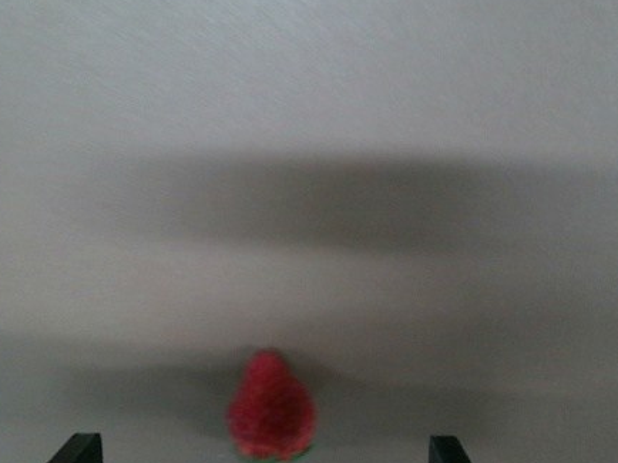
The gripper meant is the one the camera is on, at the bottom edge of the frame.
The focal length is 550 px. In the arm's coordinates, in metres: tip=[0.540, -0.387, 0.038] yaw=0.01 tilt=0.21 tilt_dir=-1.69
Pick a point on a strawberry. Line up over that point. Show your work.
Strawberry: at (271, 411)
Spot straight below the gripper: (274, 390)
Error right in the image: about -0.001 m
Error up in the image: about -0.005 m
Image right, in the arm's axes = (cos(yaw), sin(yaw)) = (cos(0.01), sin(0.01)) = (1.000, 0.010)
Image up, in the arm's axes = (-sin(yaw), cos(yaw)) = (-0.010, 1.000)
Move = error right * image right + error up * image up = -0.001 * (1.000, 0.010) + (-0.005) * (-0.010, 1.000) = (-0.001, -0.005) m
New position = tip + move = (0.540, -0.387) + (-0.001, -0.005) = (0.539, -0.392) m
Distance to move = sqrt((-0.001)^2 + (-0.005)^2) = 0.005 m
Lined up to begin with (within 0.02 m)? 0.005 < 0.02, so yes
